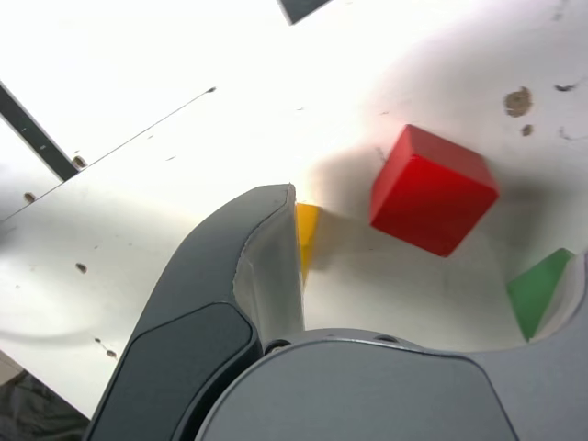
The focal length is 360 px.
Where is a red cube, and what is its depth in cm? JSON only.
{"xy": [434, 188], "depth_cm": 14.9}
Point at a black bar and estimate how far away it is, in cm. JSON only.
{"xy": [19, 124], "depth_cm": 22.7}
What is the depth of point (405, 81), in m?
0.165
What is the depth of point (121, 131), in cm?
21.4
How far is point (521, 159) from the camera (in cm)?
17.3
